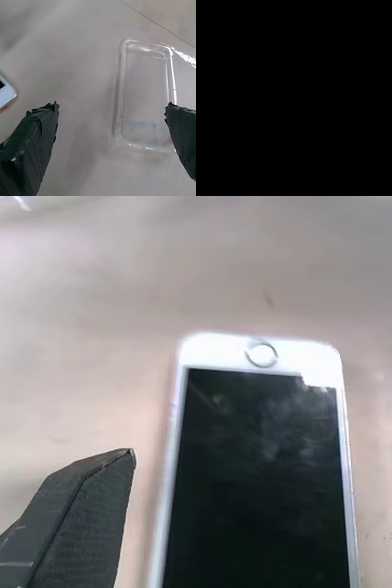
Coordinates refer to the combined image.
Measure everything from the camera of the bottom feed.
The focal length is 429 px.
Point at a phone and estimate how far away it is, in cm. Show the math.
Position in the image: (261, 511)
Edges: (155, 518), (354, 518)
Size in the image = 354 - 155 = 199 px
True size ≈ 5.5 cm
Distance from the camera = focal length * true size / size in the image = 429 * 5.5 / 199 = 11.9 cm
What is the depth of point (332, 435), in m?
0.131
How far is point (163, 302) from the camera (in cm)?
16.3
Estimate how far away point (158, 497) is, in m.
0.128
